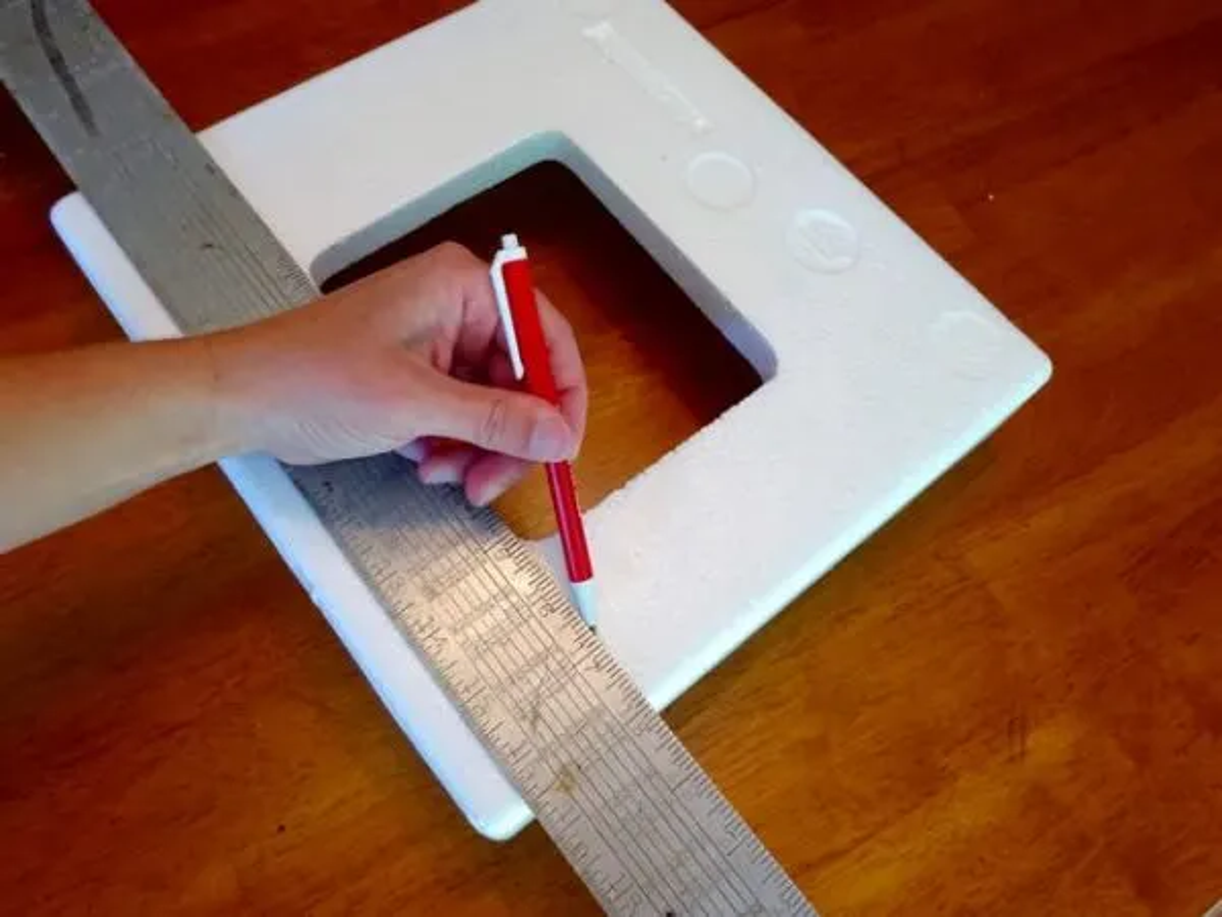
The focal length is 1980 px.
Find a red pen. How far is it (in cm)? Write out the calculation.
Position in the image: (544, 386)
Opposite edges: (504, 239), (593, 626)
Span in the image = √((593 - 504)² + (626 - 239)²) = 397 px
Physical span ≈ 13.5 cm
Depth = focal length × physical span / span in the image = 1980 × 13.5 / 397 = 67.3 cm
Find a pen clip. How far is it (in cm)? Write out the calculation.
Position in the image: (504, 298)
Opposite edges: (504, 237), (514, 378)
Span in the image = √((514 - 504)² + (378 - 237)²) = 141 px
Physical span ≈ 4.7 cm
Depth = focal length × physical span / span in the image = 1980 × 4.7 / 141 = 66.0 cm
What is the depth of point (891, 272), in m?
0.761
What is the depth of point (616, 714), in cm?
65.7
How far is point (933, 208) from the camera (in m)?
0.814
